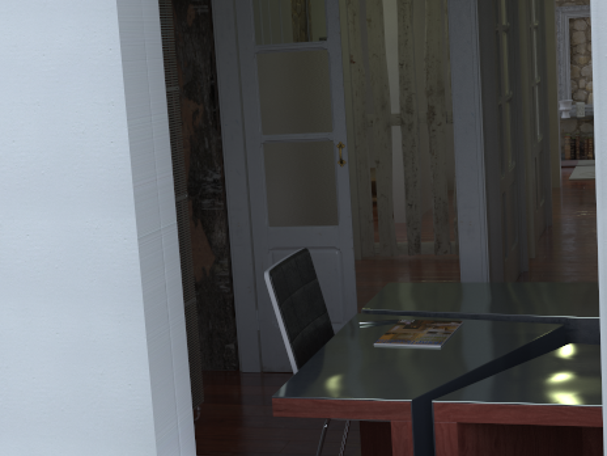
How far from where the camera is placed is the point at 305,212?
5.62m

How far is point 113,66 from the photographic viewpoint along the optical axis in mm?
2626

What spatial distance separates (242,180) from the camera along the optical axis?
5659 mm

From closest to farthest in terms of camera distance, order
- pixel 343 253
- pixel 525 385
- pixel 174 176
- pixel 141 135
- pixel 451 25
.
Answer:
1. pixel 141 135
2. pixel 525 385
3. pixel 174 176
4. pixel 451 25
5. pixel 343 253

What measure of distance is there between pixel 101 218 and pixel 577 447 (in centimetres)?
168

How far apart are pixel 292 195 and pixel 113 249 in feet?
9.69

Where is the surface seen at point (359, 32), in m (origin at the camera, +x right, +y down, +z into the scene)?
(0.40, -1.40, 8.28)

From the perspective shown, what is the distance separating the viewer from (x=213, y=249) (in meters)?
5.80

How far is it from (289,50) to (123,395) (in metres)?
3.02

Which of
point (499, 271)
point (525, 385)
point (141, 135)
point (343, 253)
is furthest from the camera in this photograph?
point (499, 271)

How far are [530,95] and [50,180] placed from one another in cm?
583

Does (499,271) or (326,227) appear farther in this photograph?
(499,271)

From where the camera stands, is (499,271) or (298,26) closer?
(298,26)

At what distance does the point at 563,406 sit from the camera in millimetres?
2995

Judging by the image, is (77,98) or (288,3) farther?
(288,3)

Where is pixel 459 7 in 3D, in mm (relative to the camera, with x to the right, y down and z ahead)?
(707, -996, 5203)

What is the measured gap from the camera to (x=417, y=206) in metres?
8.37

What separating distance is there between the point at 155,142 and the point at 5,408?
2.68 feet

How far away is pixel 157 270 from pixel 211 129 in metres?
3.20

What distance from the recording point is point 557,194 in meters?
11.1

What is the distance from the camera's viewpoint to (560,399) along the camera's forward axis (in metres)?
3.03

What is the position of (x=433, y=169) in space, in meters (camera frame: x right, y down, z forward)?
(0.94, -0.42, 8.29)

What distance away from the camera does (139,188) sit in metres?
2.46
